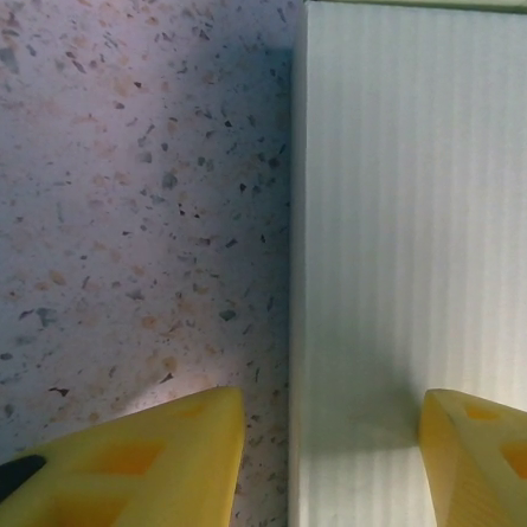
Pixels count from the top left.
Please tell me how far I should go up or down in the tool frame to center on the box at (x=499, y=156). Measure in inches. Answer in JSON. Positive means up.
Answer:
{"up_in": 1.7}
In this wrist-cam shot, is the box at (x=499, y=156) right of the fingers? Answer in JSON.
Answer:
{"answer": true}
